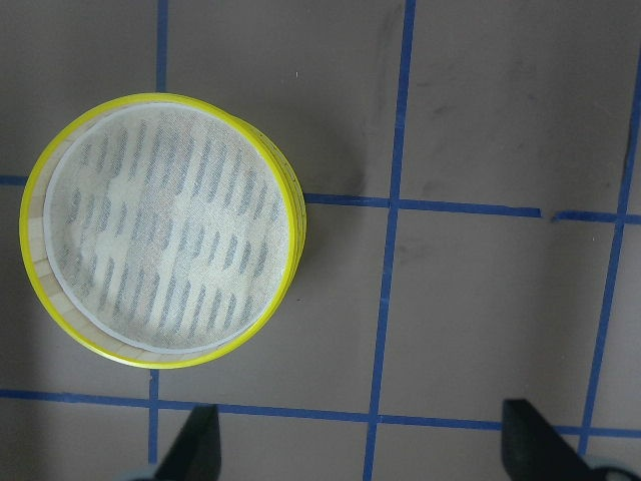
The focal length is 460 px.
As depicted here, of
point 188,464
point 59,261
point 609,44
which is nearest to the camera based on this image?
point 188,464

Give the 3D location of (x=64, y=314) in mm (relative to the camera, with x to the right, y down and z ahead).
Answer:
(-211, 62, 371)

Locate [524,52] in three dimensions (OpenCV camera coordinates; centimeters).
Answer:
(19.6, -18.3, 45.7)

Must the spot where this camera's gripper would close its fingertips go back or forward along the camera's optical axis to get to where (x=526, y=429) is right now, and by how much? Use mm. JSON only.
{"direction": "back", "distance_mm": 32}

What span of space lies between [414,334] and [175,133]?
1.025 feet

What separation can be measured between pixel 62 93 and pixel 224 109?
164mm

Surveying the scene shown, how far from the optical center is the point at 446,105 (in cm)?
46.5

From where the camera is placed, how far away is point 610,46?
0.46 metres

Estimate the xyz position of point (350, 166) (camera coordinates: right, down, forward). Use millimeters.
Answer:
(24, -72, 474)

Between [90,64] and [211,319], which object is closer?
[211,319]

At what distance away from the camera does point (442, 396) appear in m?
0.51

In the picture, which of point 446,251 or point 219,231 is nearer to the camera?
point 219,231

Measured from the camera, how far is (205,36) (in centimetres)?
45.6

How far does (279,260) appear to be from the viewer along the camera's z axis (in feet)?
1.31

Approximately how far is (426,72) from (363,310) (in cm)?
25.1

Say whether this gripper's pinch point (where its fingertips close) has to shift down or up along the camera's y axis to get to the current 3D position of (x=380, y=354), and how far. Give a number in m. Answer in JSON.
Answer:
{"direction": "down", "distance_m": 0.067}

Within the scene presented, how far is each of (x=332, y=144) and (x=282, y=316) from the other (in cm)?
18.8

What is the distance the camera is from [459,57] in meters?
0.46

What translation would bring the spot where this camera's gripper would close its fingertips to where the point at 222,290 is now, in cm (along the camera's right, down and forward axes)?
(-10.1, -1.4, 24.4)

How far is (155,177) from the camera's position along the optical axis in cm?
39.1

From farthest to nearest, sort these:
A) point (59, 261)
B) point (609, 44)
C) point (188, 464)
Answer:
point (609, 44)
point (59, 261)
point (188, 464)

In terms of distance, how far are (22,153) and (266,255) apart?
289mm

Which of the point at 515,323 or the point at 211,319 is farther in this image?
the point at 515,323

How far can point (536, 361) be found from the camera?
503 mm

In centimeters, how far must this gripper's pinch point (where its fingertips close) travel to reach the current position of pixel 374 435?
39.3

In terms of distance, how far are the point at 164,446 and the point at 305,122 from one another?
38.9 centimetres

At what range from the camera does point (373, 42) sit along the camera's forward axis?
456mm
